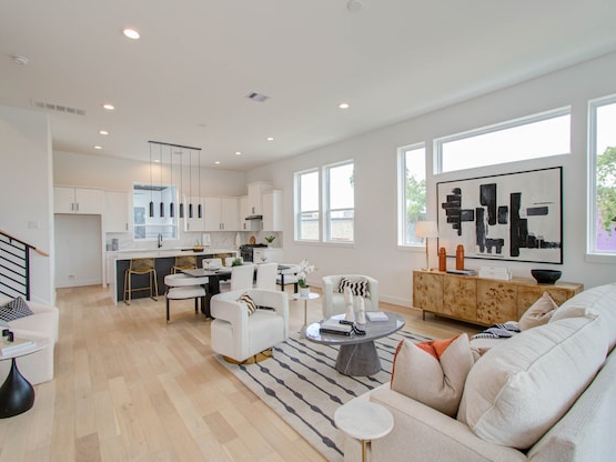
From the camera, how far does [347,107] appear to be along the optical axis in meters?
4.68

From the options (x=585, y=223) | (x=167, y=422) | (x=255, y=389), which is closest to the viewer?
(x=167, y=422)

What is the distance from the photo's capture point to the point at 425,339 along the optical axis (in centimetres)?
386

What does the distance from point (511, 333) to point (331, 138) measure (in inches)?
185

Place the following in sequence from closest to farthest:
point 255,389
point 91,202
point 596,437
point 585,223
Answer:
1. point 596,437
2. point 255,389
3. point 585,223
4. point 91,202

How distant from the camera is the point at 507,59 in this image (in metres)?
3.37

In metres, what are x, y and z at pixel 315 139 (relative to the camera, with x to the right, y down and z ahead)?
(0.16, -1.83, 6.42)

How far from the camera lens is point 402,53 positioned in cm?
325

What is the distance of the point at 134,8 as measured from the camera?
2576 mm

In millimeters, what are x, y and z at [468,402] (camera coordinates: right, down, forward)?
(607, 646, 1193)

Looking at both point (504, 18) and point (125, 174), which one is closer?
point (504, 18)

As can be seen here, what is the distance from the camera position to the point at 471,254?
446cm

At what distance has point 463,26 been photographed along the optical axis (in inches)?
110

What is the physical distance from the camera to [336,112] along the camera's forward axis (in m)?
4.91

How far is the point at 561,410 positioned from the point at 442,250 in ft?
11.4

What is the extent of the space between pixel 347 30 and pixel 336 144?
3.78 meters

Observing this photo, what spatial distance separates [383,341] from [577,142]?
314 centimetres

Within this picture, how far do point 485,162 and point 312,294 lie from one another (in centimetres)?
300

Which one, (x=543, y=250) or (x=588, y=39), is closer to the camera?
(x=588, y=39)

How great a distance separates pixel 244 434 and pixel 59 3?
3495 mm

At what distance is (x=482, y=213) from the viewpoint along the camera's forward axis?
14.1 ft

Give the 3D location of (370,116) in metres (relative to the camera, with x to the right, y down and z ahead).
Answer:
(0.99, -1.82, 5.07)

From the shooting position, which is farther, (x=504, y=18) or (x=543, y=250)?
(x=543, y=250)
